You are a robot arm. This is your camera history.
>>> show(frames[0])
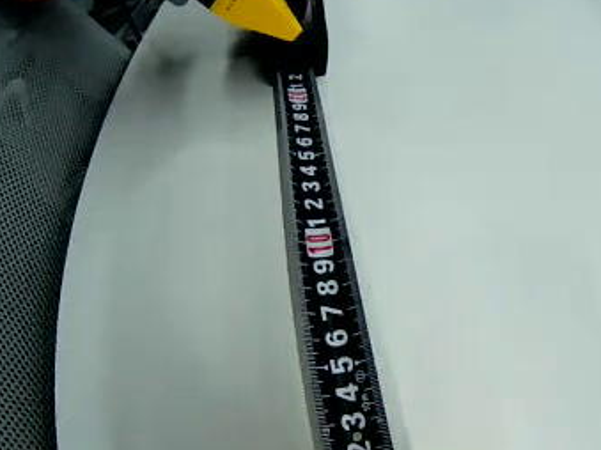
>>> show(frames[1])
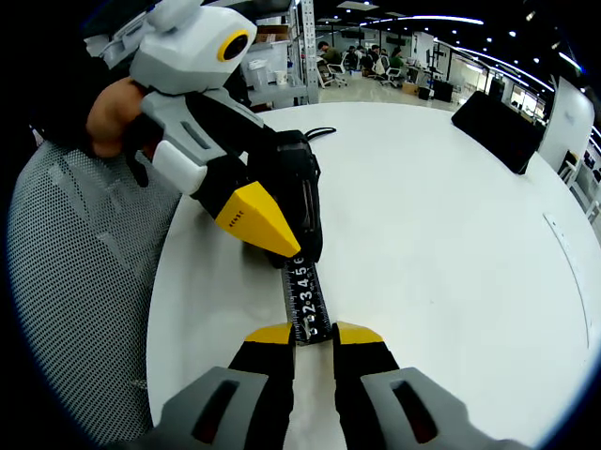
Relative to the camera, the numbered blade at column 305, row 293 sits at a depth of 0.119 m.
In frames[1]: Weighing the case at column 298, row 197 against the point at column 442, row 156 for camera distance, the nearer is the case at column 298, row 197.
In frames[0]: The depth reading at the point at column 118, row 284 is 0.173 m.
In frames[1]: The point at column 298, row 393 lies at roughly 0.097 m from the camera.
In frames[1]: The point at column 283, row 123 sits 0.350 m from the camera.
